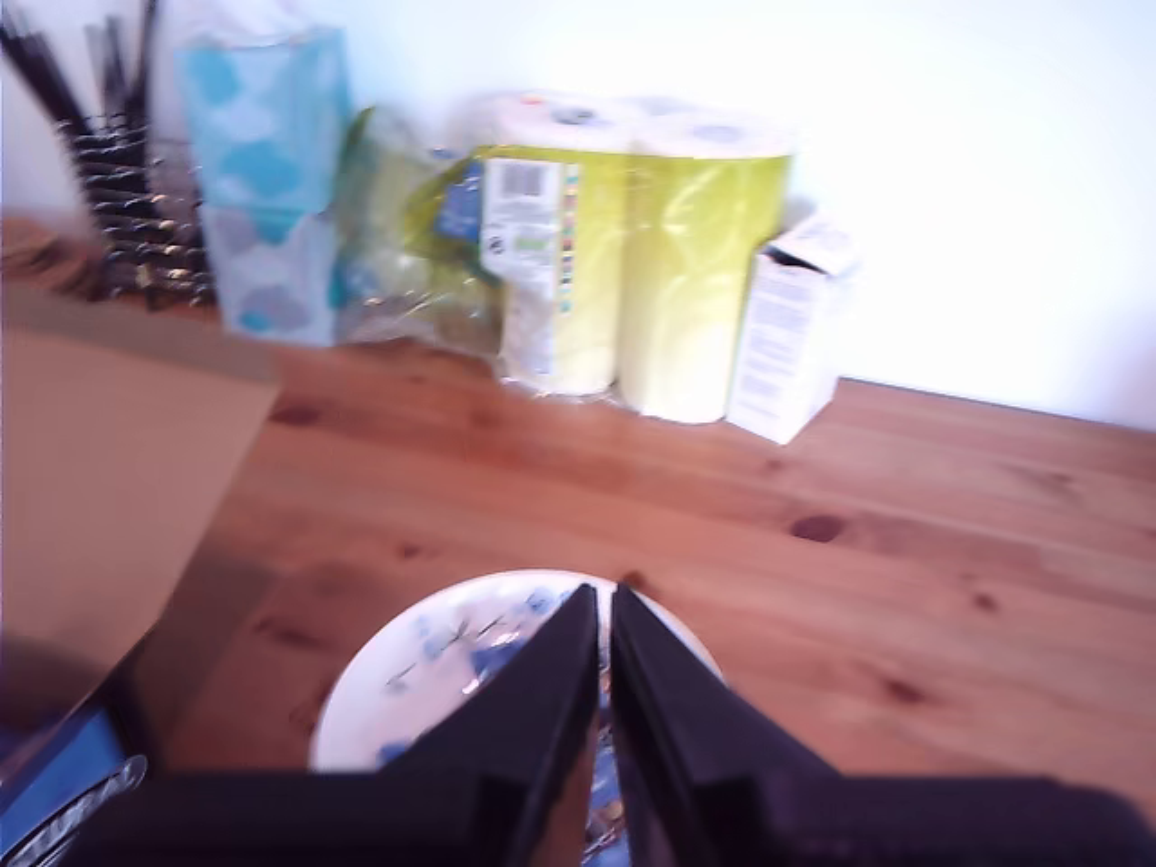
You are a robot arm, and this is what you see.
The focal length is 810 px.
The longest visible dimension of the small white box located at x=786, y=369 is 17.1 cm.
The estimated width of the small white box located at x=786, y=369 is 6.7 cm.
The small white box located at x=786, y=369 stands 15.4 cm high.
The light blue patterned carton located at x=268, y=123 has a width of 12.8 cm.
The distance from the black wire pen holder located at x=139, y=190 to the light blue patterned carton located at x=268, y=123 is 22.4 cm.
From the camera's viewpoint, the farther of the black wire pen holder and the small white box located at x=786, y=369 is the black wire pen holder.
